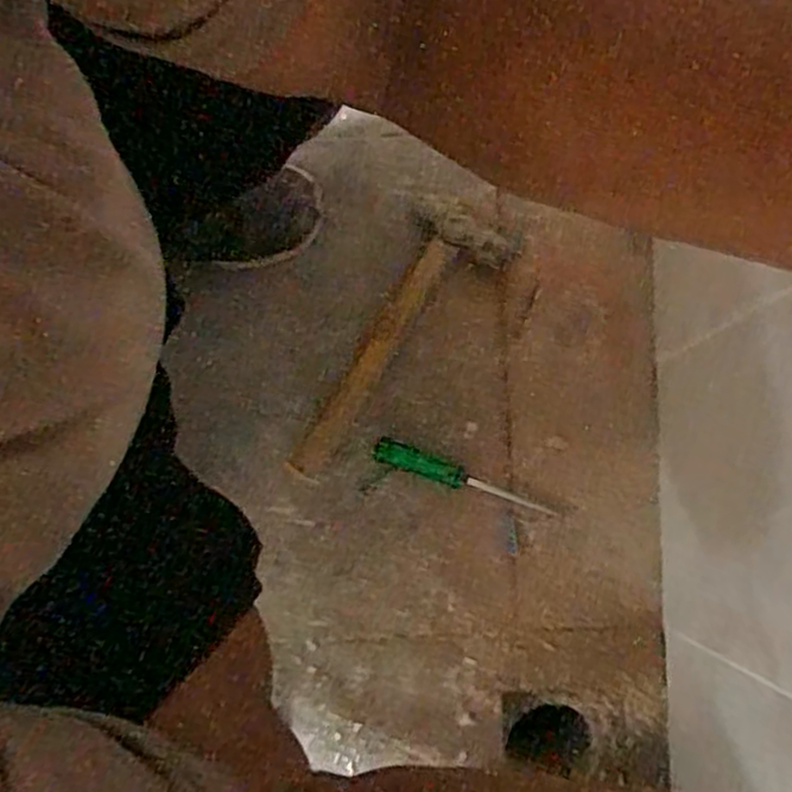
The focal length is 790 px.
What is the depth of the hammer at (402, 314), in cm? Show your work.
Edges: (501, 223), (289, 463)
Physical size across the line of sight: about 32.1 cm
Size in the image = sqrt((501 - 289)^2 + (463 - 223)^2) = 320 px
Distance = focal length * physical size / size in the image = 790 * 32.1 / 320 = 79.2 cm
